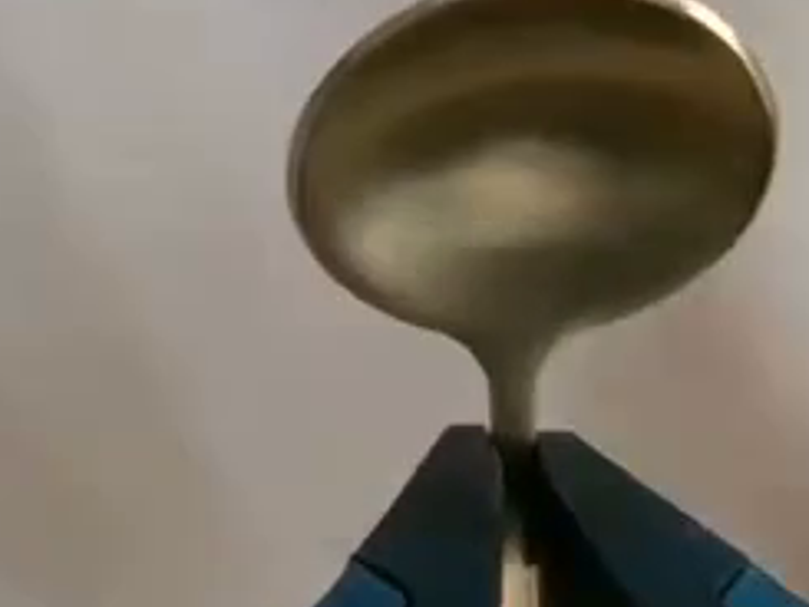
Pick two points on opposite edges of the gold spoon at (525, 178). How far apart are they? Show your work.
Real size ≈ 3.5 cm
Endpoints: (365, 40), (662, 296)
Size in the image = √((662 - 365)² + (296 - 40)²) = 392 px
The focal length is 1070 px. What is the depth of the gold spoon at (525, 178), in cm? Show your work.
Depth = focal length × real size / size in the image = 1070 × 3.5 / 392 = 9.6 cm
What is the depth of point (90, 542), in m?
0.176
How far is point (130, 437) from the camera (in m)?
0.177
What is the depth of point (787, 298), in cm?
20.5
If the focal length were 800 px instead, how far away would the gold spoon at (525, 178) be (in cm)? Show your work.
Depth = focal length × real size / size in the image = 800 × 3.5 / 392 = 7.1 cm
